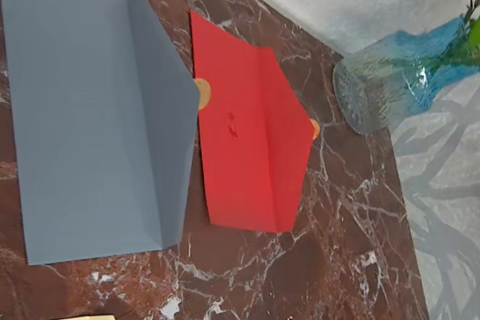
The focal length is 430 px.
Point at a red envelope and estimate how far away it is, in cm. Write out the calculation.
Pixel: (259, 132)
Opposite edges: (251, 46), (266, 231)
Size in the image = √((266 − 251)² + (231 − 46)²) = 186 px
Actual size ≈ 21.8 cm
Depth = focal length × actual size / size in the image = 430 × 21.8 / 186 = 50.4 cm
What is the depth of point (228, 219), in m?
0.429
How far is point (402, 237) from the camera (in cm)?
75.2
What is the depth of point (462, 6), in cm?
75.9
